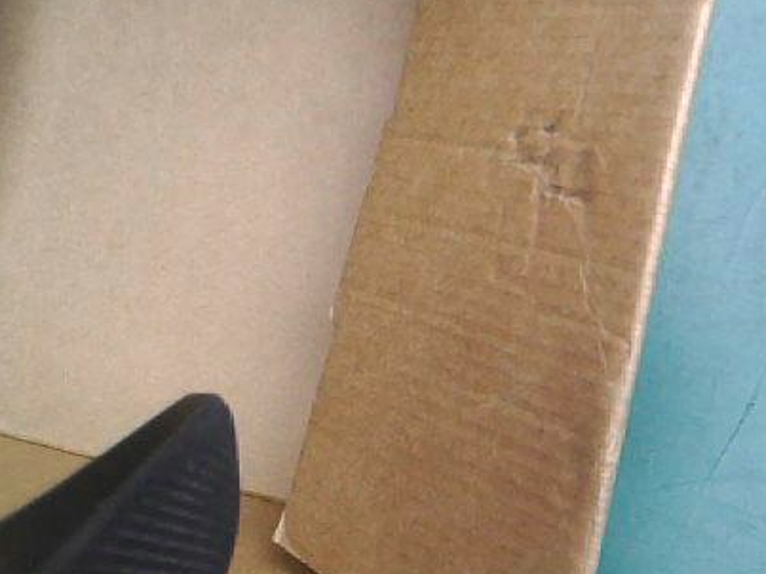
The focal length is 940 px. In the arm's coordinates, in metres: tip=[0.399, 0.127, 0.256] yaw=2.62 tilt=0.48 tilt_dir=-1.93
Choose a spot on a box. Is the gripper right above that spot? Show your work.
Box: at (305, 130)
Going straight down, the gripper lands at: (542, 420)
Offset right in the image ≈ -0.083 m
Offset up in the image ≈ 0.079 m
Image right, in the arm's axes = (cos(yaw), sin(yaw)) = (cos(2.62), sin(2.62)) = (-0.867, 0.498)
Image up, in the arm's axes = (-sin(yaw), cos(yaw)) = (-0.498, -0.867)
Move = offset right · image right + offset up · image up = -0.083 · (-0.867, 0.498) + 0.079 · (-0.498, -0.867) = (0.033, -0.110) m
New position = tip + move = (0.399, 0.127) + (0.033, -0.110) = (0.432, 0.017) m
Length of the move = √(0.033² + (-0.110)²) = 0.115 m
Lined up (within 0.02 m)? 0.115 ≥ 0.02, so no
